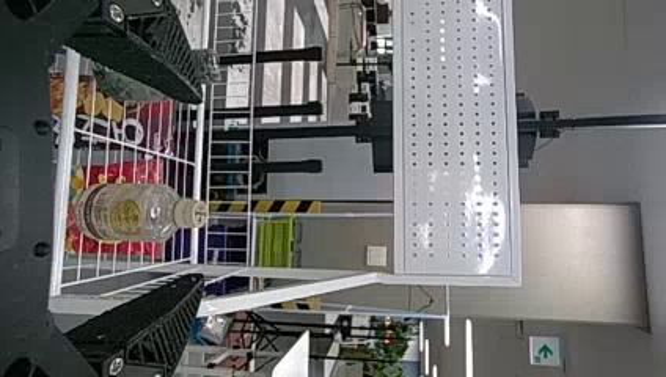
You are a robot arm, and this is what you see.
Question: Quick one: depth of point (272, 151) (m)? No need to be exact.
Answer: 2.47 m

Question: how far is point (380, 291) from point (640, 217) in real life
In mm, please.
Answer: 1573 mm

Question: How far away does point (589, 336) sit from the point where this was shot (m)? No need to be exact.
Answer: 2.38 m

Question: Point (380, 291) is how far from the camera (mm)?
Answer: 2132 mm

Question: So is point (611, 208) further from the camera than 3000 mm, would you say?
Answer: nope

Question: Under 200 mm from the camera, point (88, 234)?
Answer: nope

